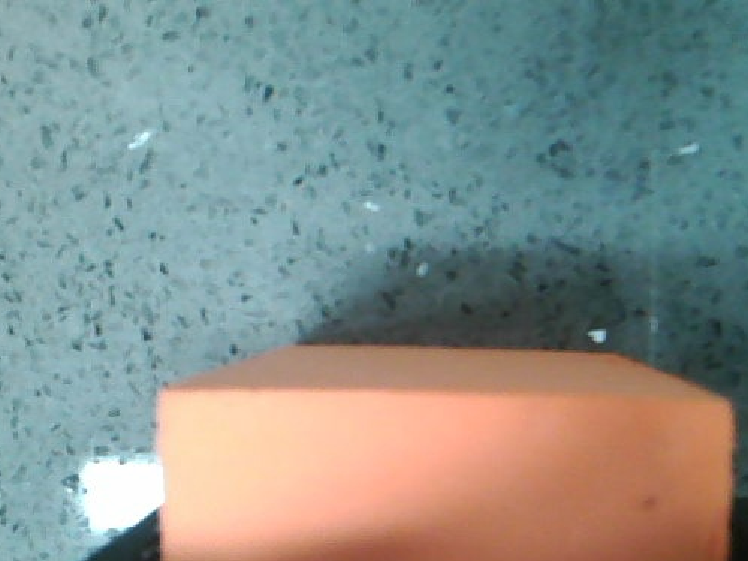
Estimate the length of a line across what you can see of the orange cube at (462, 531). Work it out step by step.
Real size ≈ 6.0 cm
Endpoints: (162, 531), (729, 531)
Apparent size = 729 - 162 = 567 px
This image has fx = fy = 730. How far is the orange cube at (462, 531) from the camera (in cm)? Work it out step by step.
Distance from the camera = focal length × real size / apparent size = 730 × 6.0 / 567 = 7.7 cm
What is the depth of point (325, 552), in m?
0.08
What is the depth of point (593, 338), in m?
0.14
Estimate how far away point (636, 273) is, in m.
0.14
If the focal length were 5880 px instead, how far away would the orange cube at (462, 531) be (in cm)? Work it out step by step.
Distance from the camera = focal length × real size / apparent size = 5880 × 6.0 / 567 = 62.2 cm
